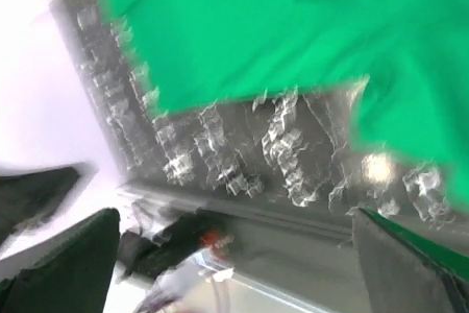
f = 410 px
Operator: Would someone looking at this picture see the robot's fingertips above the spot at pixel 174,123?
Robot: No.
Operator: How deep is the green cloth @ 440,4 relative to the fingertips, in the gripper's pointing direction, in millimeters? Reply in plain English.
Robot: Looking down the gripper's axis, the fingertips are behind the green cloth @ 440,4 by 164 millimeters.
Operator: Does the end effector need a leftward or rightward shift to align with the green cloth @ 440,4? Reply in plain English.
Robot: To center on the green cloth @ 440,4, the arm must translate right.
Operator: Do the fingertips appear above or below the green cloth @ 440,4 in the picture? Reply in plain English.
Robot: In the picture, the fingertips are below the green cloth @ 440,4.
